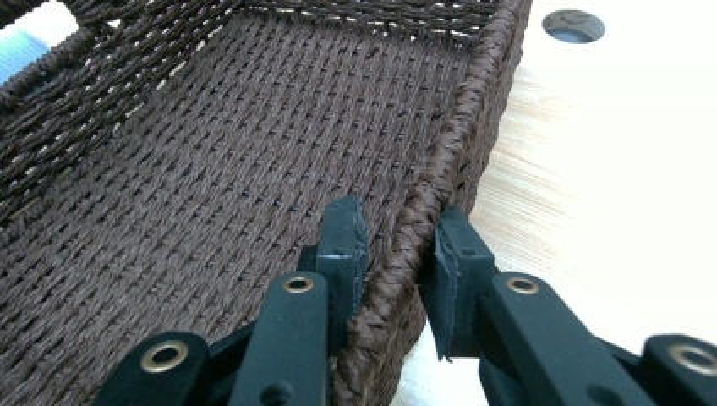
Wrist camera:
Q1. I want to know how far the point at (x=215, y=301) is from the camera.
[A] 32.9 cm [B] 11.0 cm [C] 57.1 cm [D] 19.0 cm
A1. D

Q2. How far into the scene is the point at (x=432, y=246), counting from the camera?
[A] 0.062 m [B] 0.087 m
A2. B

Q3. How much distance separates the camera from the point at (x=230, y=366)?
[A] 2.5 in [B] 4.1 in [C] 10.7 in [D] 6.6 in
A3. A

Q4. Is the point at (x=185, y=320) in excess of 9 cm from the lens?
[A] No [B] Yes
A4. B

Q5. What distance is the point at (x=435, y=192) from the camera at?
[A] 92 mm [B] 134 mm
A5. A

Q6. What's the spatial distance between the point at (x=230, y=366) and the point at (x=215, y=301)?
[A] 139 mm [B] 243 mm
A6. A

